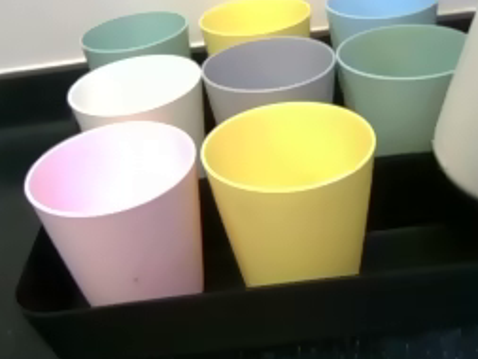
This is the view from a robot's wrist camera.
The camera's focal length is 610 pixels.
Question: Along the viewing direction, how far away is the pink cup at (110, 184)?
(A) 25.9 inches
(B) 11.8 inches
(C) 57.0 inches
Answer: (B) 11.8 inches

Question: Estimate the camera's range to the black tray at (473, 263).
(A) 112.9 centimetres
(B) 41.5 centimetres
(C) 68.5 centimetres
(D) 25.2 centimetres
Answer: (D) 25.2 centimetres

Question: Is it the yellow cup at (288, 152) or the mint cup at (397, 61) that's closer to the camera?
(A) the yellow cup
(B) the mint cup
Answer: (A) the yellow cup

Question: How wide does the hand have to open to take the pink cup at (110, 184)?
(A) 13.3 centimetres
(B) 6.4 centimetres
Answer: (B) 6.4 centimetres

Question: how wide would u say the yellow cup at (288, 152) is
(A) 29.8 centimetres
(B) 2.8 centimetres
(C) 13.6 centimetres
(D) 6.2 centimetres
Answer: (D) 6.2 centimetres

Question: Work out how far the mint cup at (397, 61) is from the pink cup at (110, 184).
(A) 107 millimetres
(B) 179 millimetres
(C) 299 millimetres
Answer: (B) 179 millimetres

